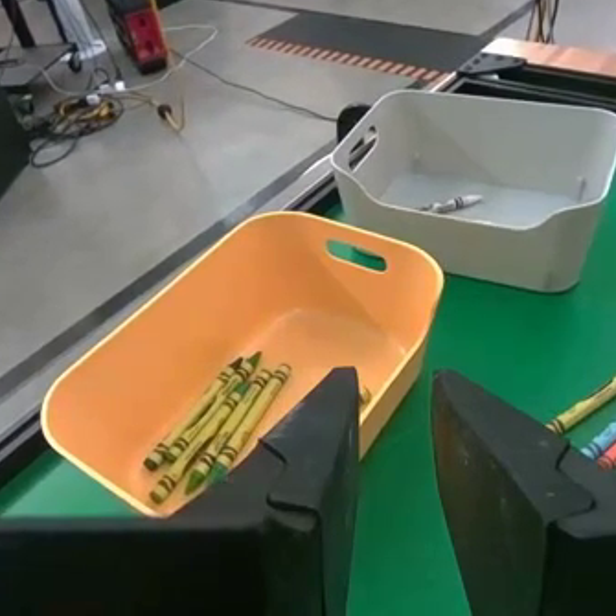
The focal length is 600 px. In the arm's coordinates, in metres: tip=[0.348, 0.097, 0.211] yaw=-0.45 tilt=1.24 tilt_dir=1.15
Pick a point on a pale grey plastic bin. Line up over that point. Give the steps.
Pale grey plastic bin: pixel (484, 181)
Where the gripper would land: below the picture
Error right in the picture ≈ 0.101 m
Error up in the picture ≈ 0.398 m
Picture right, in the arm's axes = (cos(yaw), sin(yaw)) = (cos(-0.45), sin(-0.45)) = (0.900, -0.435)
Picture up, in the arm's axes = (-sin(yaw), cos(yaw)) = (0.435, 0.900)
Move = error right × picture right + error up × picture up = 0.101 × (0.900, -0.435) + 0.398 × (0.435, 0.900) = (0.264, 0.314) m
New position = tip + move = (0.348, 0.097) + (0.264, 0.314) = (0.612, 0.411) m
Distance to move = √(0.264² + 0.314²) = 0.410 m
Lined up before the move (within 0.02 m)? 0.410 ≥ 0.02, so no
